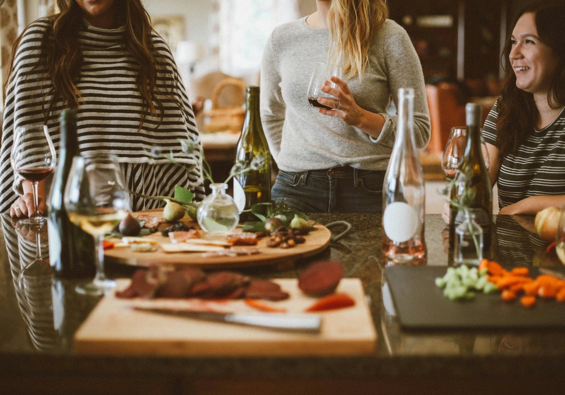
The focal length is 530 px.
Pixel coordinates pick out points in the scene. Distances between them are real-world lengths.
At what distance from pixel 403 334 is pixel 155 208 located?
114 cm

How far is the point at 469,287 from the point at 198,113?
2900 mm

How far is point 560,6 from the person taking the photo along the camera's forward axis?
171cm

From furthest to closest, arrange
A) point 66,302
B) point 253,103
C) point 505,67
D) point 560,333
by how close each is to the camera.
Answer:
point 505,67 → point 253,103 → point 66,302 → point 560,333

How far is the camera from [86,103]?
168 cm

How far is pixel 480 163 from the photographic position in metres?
1.06

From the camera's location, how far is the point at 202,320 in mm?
680

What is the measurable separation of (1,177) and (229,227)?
91 centimetres

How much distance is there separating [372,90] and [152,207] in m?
0.79

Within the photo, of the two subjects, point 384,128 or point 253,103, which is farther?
point 384,128

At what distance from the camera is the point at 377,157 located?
5.65 ft

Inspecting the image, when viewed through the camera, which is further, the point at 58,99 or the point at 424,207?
the point at 58,99

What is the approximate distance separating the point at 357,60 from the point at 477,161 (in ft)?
2.33

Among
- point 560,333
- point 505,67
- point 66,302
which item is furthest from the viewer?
point 505,67

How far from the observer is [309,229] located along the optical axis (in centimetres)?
115

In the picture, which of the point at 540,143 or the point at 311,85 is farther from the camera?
the point at 540,143

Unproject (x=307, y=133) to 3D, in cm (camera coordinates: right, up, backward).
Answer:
(9, 22, -180)

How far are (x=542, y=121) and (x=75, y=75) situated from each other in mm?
1521

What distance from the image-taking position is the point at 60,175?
0.90m

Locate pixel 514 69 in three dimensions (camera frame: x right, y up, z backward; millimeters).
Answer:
(767, 423, -1768)

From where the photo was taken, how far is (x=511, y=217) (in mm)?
1410

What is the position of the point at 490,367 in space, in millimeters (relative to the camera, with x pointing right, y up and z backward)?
(241, -197, -619)

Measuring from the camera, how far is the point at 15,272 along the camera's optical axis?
0.97 metres
